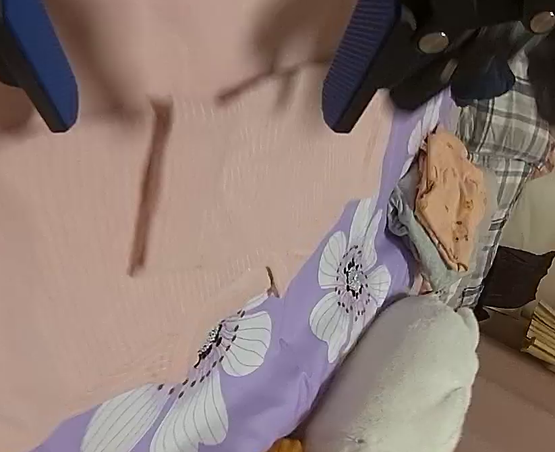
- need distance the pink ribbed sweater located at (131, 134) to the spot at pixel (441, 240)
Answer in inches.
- Best guess: 24.5 inches.
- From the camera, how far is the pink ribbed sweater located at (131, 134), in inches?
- 6.5 inches.
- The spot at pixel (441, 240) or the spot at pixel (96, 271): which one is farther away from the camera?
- Probably the spot at pixel (441, 240).
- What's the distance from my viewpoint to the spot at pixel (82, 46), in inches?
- Depth: 5.1 inches.
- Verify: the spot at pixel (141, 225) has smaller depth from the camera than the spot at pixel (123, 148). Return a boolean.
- false
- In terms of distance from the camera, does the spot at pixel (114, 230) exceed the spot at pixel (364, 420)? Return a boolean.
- false
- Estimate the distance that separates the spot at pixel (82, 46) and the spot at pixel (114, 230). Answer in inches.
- Just about 3.3 inches.
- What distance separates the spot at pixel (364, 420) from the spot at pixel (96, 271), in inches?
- They're about 14.6 inches apart.
